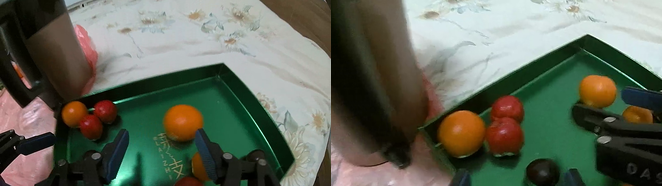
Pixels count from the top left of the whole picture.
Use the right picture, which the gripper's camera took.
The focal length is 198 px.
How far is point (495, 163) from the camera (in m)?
0.17
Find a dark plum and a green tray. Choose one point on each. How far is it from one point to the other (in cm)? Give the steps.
Dark plum: pixel (542, 174), depth: about 14.4 cm
Green tray: pixel (548, 79), depth: about 25.1 cm
Offset across the image: about 9.8 cm
Depth offset = 25.1 - 14.4 = 10.7 cm
Total distance = sqrt(offset across the image^2 + depth offset^2) = sqrt(9.8^2 + 10.7^2) = 14.5 cm
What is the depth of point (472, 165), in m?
0.17
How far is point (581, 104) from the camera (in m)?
0.15
